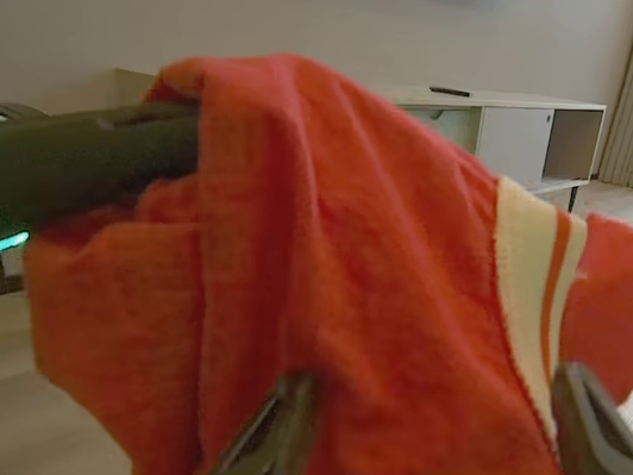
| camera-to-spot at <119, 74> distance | 155.1 centimeters |
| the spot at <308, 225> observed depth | 11.8 centimeters |
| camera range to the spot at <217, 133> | 12.8 centimeters |
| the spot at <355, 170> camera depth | 12.9 centimeters |
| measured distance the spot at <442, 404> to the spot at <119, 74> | 158.3 centimeters |
